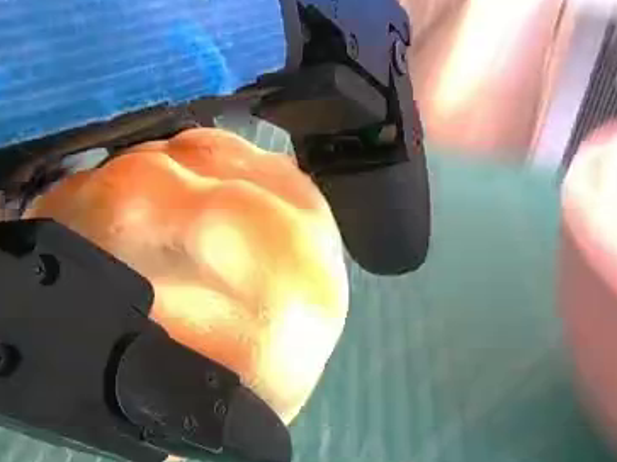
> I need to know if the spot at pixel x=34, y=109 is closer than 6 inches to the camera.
Yep
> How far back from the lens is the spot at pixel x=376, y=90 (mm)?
About 142 millimeters
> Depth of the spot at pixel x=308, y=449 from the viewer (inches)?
About 9.1 inches
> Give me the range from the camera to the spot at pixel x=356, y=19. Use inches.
About 5.2 inches
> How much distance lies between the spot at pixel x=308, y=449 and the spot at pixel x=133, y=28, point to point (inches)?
About 7.6 inches
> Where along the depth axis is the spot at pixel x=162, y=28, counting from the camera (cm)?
About 7.0 centimeters
